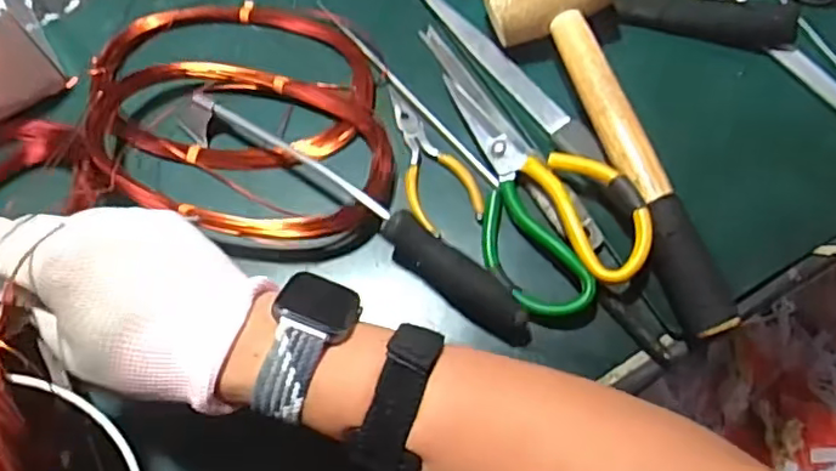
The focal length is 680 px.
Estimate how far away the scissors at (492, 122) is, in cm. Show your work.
Opposite edges: (419, 30), (620, 267)
Actual size across the line of sight: about 20.6 cm
Size in pixels = sqrt((620 - 419)^2 + (267 - 30)^2) = 311 px
Depth = focal length * actual size / size in pixels = 680 * 20.6 / 311 = 45.0 cm
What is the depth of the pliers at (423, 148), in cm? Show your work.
Opposite edges: (388, 87), (483, 214)
Actual size across the line of sight: about 11.0 cm
Size in pixels = sqrt((483 - 388)^2 + (214 - 87)^2) = 159 px
Depth = focal length * actual size / size in pixels = 680 * 11.0 / 159 = 47.0 cm
